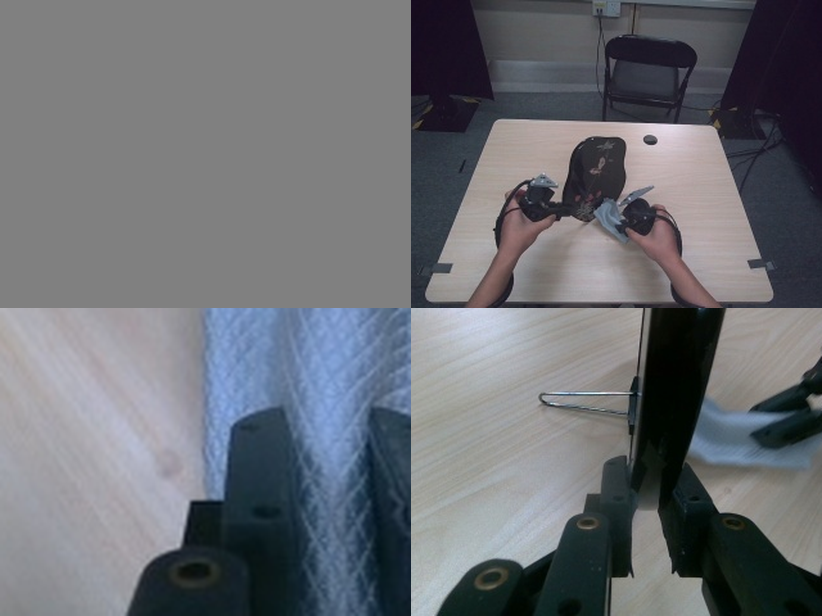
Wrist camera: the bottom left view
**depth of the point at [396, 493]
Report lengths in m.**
0.076 metres

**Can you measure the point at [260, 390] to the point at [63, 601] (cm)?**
7.1 centimetres

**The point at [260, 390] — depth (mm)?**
101 millimetres

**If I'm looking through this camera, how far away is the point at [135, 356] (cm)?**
15.6 centimetres

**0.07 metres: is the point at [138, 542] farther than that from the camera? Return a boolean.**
true

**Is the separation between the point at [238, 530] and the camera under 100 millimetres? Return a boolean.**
true

